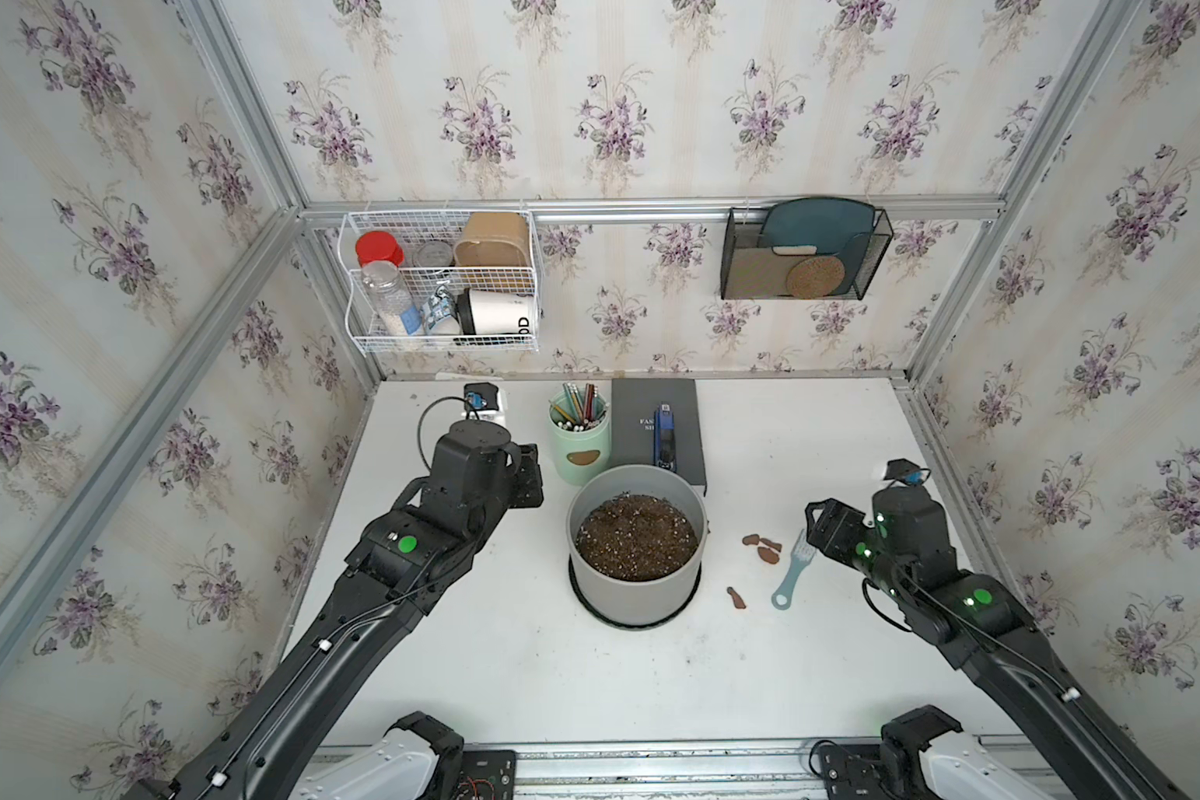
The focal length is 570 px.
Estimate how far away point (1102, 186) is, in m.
0.800
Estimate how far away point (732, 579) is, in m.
0.932
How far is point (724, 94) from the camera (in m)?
0.866
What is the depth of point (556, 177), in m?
0.952
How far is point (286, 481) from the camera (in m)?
0.961
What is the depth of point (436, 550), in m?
0.473
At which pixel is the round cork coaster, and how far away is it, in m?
(810, 278), 0.992 m
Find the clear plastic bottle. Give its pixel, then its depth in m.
(389, 305), 0.922 m
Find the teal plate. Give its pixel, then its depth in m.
(837, 227), 0.950 m
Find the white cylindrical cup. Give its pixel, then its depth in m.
(479, 313), 0.942 m
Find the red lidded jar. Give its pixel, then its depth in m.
(375, 246), 0.932 m
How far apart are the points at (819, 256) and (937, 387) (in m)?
0.475
